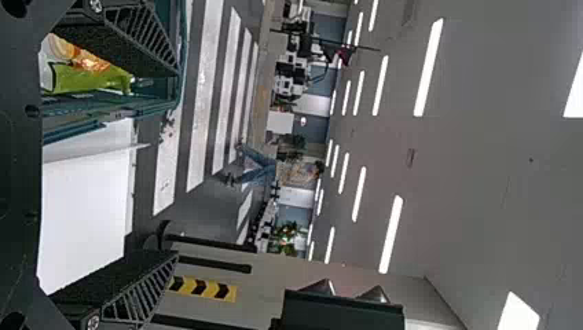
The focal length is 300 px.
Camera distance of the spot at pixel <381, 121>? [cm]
about 593.2 cm
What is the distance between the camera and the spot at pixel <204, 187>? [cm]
about 386.6 cm
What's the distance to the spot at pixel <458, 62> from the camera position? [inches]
about 127.9 in
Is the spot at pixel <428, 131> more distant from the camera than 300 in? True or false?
false
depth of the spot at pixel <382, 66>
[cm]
about 632.3 cm
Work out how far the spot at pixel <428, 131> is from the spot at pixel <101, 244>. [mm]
about 3822 mm
